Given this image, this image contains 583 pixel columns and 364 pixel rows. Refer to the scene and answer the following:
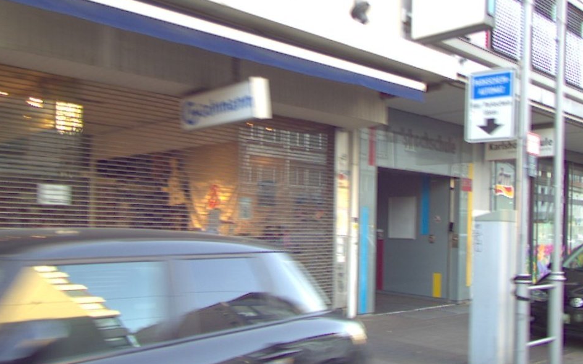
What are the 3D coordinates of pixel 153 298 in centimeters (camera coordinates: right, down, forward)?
(-90, 73, 388)

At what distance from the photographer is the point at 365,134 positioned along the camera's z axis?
10.3 m

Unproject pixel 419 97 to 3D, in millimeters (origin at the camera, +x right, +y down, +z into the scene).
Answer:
(1997, -1294, 10355)

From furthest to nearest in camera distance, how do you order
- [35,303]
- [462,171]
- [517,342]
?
[462,171] → [517,342] → [35,303]

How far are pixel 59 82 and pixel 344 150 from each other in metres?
4.90

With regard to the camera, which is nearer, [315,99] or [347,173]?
[315,99]

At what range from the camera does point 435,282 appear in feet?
42.1

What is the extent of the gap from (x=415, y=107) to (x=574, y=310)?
4.28m

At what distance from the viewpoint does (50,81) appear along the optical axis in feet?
20.9

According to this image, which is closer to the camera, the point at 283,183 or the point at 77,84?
the point at 77,84

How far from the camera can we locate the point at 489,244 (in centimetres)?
1342

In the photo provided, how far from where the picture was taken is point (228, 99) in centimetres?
668

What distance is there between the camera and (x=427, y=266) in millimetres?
12987

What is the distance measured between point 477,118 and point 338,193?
3.05 metres

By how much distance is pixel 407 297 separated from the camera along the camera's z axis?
41.6ft

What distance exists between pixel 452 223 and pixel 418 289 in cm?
151

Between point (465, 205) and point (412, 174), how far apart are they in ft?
4.21

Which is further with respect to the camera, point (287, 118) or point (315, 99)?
point (287, 118)

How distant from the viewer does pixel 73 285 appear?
3.19 meters

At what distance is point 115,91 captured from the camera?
6732 mm

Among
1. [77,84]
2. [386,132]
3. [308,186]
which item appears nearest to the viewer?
[77,84]

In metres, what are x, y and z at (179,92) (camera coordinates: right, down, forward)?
(-1.35, -1.03, 7.30)

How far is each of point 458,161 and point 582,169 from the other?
667cm
